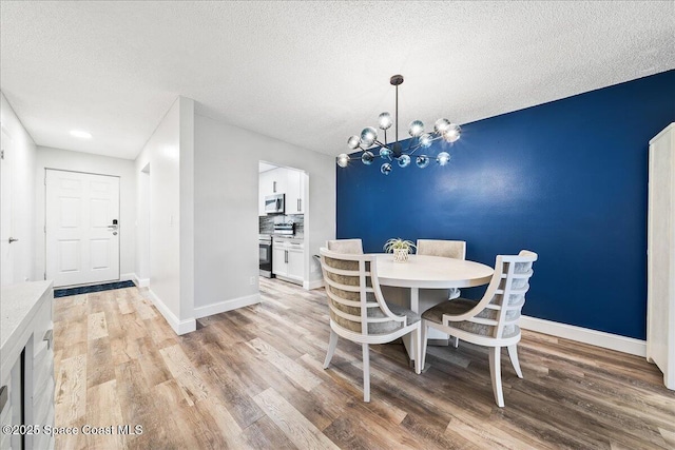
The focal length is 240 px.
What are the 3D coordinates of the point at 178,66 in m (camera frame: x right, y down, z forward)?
(-1.32, -1.32, 2.03)

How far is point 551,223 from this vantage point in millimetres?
2576

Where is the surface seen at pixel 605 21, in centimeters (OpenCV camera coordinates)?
(175, -133, 159)

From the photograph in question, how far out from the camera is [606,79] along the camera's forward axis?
2189 millimetres

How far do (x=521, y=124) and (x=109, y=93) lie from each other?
4376 millimetres

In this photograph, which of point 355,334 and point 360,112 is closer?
point 355,334

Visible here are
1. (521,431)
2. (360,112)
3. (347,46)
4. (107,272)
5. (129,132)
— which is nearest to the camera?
(521,431)

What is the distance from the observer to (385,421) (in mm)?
1421

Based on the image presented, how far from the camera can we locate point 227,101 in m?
2.61

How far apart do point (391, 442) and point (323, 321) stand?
160 centimetres

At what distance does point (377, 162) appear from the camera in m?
4.07

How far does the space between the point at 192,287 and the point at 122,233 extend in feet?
11.3

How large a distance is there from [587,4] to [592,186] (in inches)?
64.2

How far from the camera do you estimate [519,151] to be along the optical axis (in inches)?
109

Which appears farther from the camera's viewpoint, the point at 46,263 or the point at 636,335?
the point at 46,263

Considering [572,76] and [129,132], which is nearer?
[572,76]

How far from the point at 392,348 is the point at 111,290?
461 centimetres

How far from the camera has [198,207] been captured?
289 centimetres

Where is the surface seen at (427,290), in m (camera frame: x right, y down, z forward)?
(0.85, 0.62, 2.30)

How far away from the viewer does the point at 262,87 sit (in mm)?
2355

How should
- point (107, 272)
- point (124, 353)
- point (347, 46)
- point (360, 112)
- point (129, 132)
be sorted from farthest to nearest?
point (107, 272)
point (129, 132)
point (360, 112)
point (124, 353)
point (347, 46)

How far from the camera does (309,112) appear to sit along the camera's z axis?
2.86m

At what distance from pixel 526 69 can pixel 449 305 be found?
209cm
